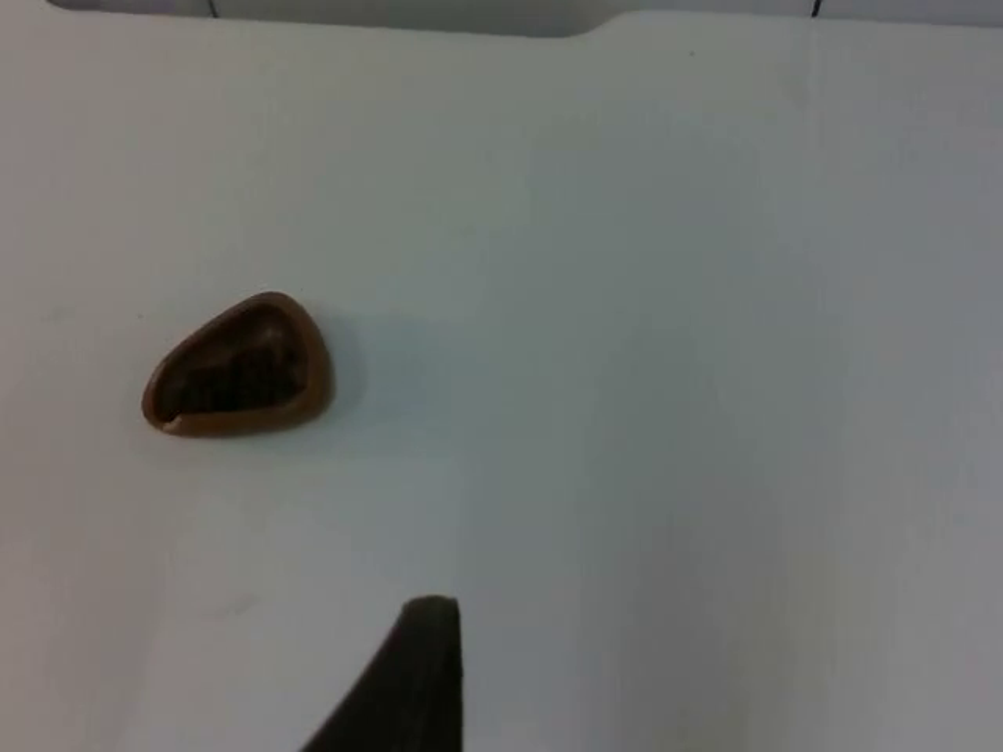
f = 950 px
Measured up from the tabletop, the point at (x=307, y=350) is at 24 millimetres.
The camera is 442 millimetres above the tabletop.
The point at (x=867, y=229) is 0 millimetres above the tabletop.
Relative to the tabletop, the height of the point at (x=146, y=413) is 21 millimetres.
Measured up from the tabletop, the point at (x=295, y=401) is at 26 millimetres.
